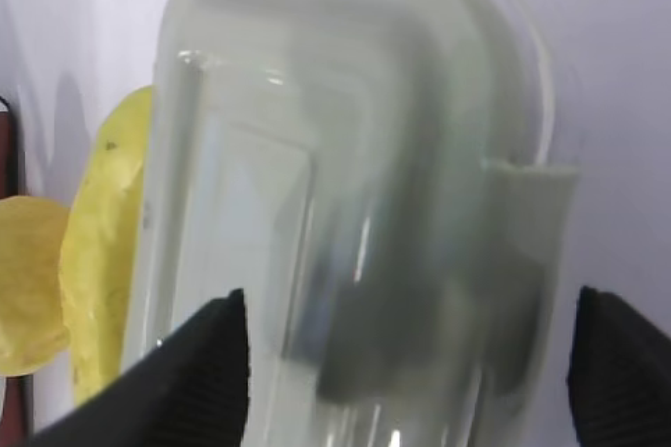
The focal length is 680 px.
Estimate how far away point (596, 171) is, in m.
0.153
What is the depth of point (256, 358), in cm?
13.5
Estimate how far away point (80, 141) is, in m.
0.321
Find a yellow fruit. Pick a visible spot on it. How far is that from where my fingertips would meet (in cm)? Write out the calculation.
Where the fingertips would meet: at (407, 336), depth ≈ 12.1 cm
Yellow fruit: at (16, 333), depth ≈ 27.2 cm
Ahead = object depth - fingertip depth = 27.2 - 12.1 = 15.1 cm
Right of the fingertips ≈ -15.6 cm
Down from the fingertips ≈ 3.0 cm
Straight-line distance = √(ahead² + right² + down²) = √(15.1² + (-15.6)² + 3.0²) = 21.9 cm
